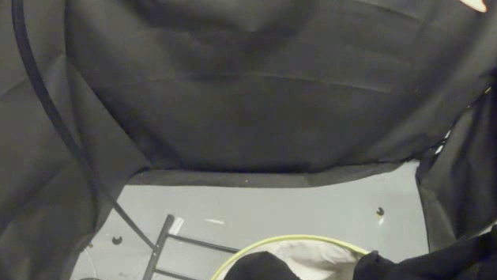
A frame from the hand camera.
the surface at [194, 176] depth beyond the grey floor located at [272, 216] (m): 0.14
the surface at [106, 206] depth beyond the surface at [156, 35] (m): 0.19
the surface at [328, 138] camera range (m): 0.90
the surface at [57, 240] distance from viewpoint (m): 0.66
the surface at [284, 98] range from camera (m): 0.81
depth at the surface at [394, 234] (m): 0.76
